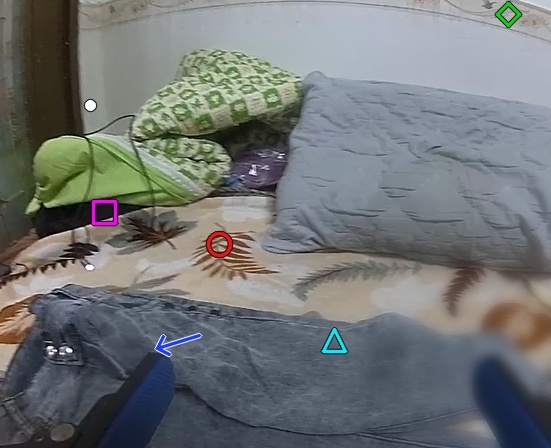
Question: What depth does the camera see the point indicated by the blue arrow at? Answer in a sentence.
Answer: It's roughly 0.345 m from the lens.

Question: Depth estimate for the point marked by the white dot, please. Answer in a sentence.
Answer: It's 1.168 m away.

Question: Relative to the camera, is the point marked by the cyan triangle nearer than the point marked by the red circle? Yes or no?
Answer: Yes.

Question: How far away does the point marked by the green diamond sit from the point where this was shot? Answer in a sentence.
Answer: That's 0.723 m.

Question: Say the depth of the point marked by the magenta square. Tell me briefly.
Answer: Close to 0.661 m.

